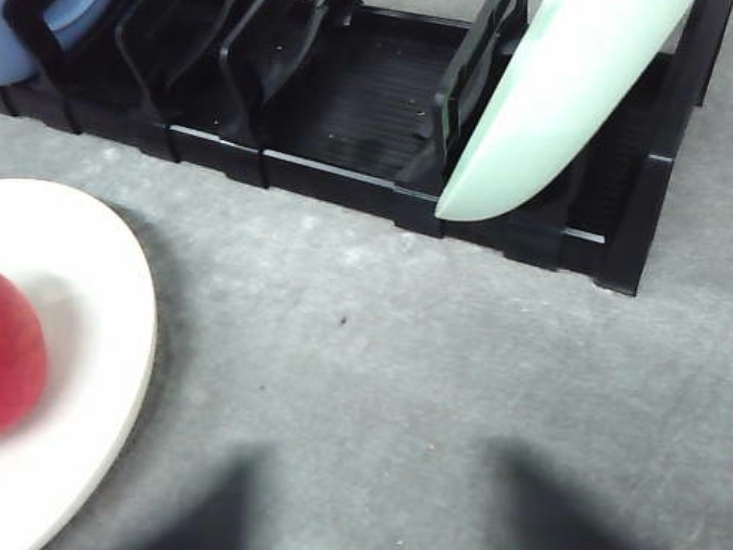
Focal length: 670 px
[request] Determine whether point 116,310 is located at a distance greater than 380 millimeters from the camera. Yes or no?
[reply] No.
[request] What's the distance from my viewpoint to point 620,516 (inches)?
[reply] Roughly 4.4 inches.
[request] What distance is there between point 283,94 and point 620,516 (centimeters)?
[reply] Straight line: 26.2 centimeters.
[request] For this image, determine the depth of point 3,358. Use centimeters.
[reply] It's about 24.6 centimeters away.
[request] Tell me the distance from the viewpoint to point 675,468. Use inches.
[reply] 9.0 inches, roughly.
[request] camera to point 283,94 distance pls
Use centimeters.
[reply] The camera is 32.6 centimeters from point 283,94.
